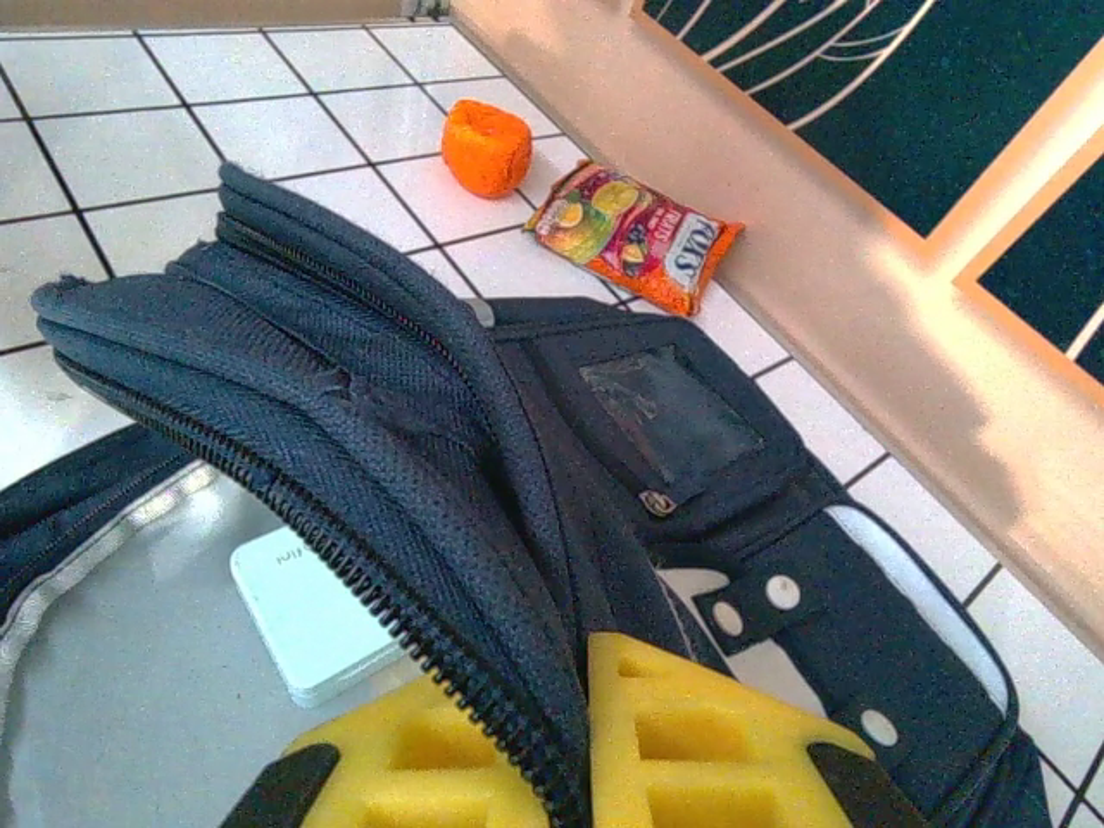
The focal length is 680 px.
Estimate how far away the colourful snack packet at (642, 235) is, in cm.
52.8
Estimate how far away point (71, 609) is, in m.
0.252
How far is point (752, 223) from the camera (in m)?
0.556
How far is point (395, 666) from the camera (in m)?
0.277
